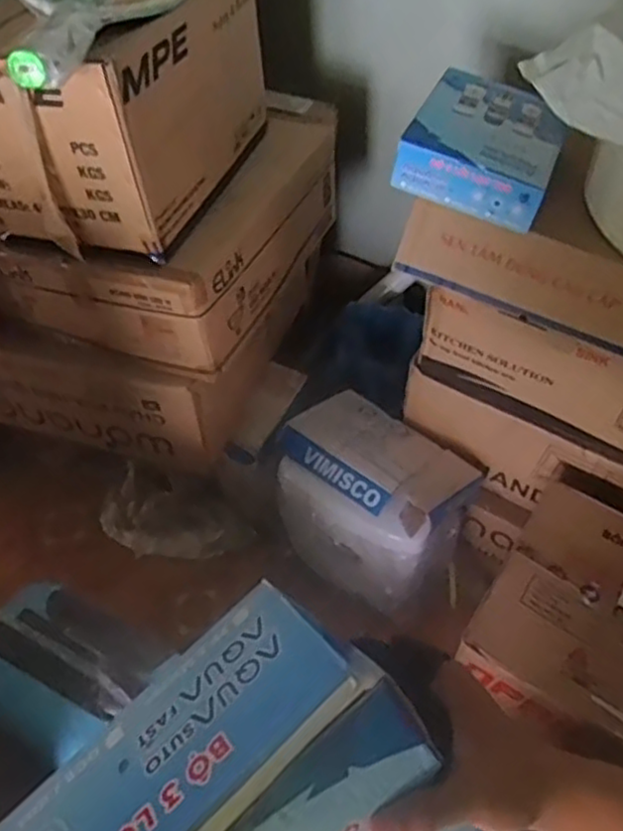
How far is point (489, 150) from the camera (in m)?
1.083
